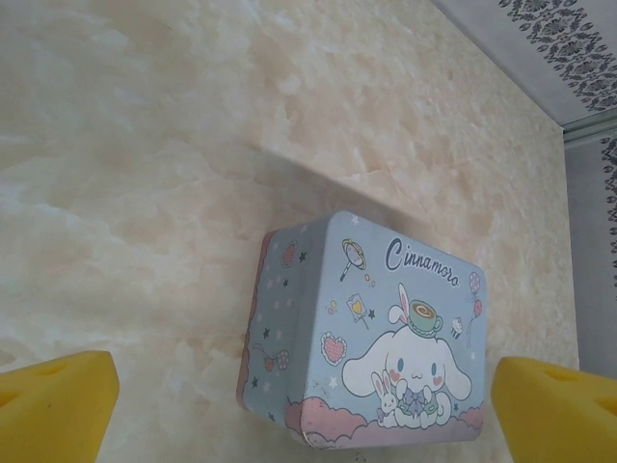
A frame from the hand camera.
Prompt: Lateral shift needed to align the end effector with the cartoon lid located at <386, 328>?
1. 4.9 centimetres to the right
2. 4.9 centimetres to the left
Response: 1. 4.9 centimetres to the right

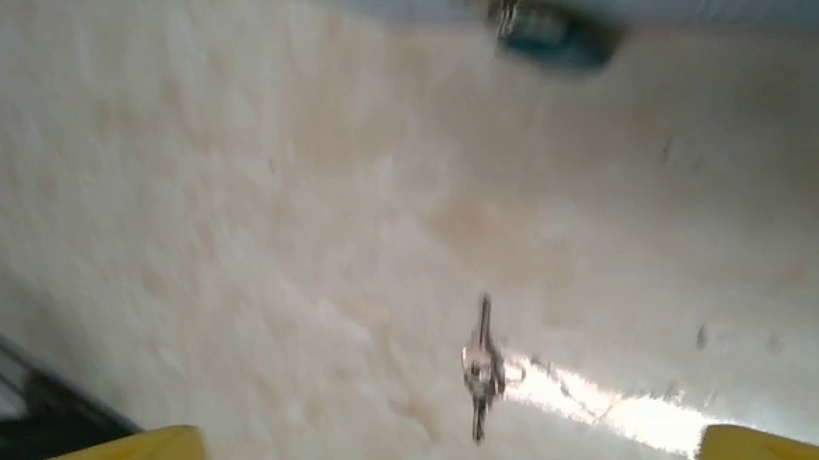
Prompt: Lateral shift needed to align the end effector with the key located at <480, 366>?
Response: 1.1 centimetres to the right

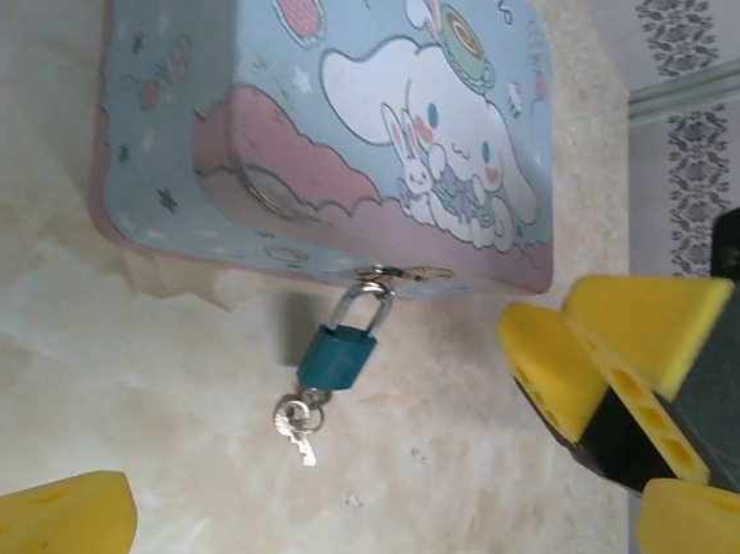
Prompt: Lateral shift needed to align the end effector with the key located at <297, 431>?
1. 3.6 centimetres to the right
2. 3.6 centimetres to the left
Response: 2. 3.6 centimetres to the left

